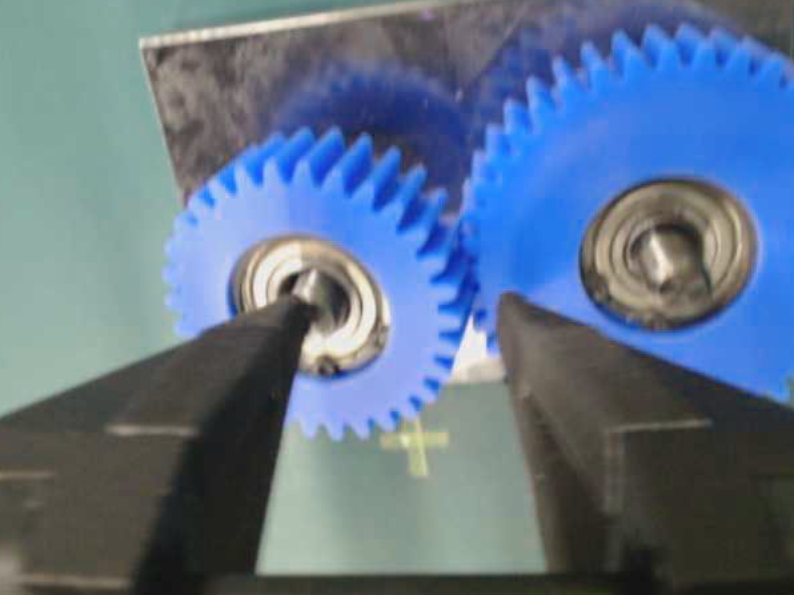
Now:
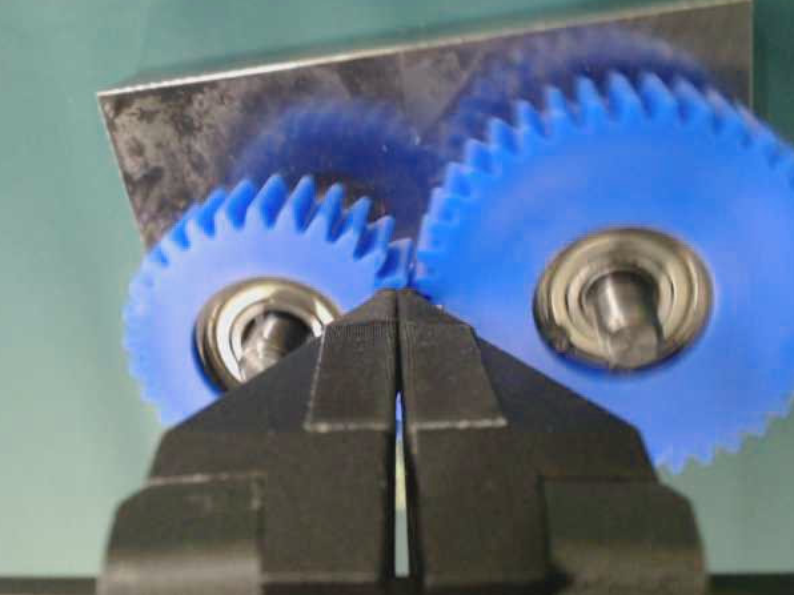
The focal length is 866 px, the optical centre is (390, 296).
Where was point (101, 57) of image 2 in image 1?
[141, 9]
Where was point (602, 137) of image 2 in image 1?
[655, 87]
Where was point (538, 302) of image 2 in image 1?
[584, 256]
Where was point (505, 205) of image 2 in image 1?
[555, 155]
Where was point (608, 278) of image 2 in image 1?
[652, 231]
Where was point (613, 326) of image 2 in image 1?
[661, 279]
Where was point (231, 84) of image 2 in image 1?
[274, 36]
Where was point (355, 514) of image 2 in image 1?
on the gripper
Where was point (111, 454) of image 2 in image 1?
hidden
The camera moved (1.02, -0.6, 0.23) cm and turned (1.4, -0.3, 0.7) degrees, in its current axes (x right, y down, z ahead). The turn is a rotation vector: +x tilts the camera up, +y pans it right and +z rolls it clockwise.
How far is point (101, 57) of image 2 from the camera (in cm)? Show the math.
In image 1: (141, 9)
Lens distortion: small
With the camera's turn undone = (141, 9) rotated by (-1.4, 0.3, -0.7) degrees = (144, 36)
Shift in x = 144 - 101 = 43 px
Pixels from centre = 144 - 390 = -246 px
Depth = (focal length * move right - pixels from centre * move ahead) / shift = (866 * 1.02 - (-246) * 0.23) / 43 = (883.32 - (-56.58)) / 43 = 939.9 / 43 = 21.9 cm
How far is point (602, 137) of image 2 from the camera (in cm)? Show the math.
In image 1: (655, 87)
Lens distortion: small
With the camera's turn undone = (655, 87) rotated by (-1.4, 0.3, -0.7) degrees = (656, 106)
Shift in x = 656 - 602 = 54 px
Pixels from centre = 656 - 390 = 266 px
Depth = (focal length * move right - pixels from centre * move ahead) / shift = (866 * 1.02 - 266 * 0.23) / 54 = (883.32 - 61.18) / 54 = 822.14 / 54 = 15.2 cm
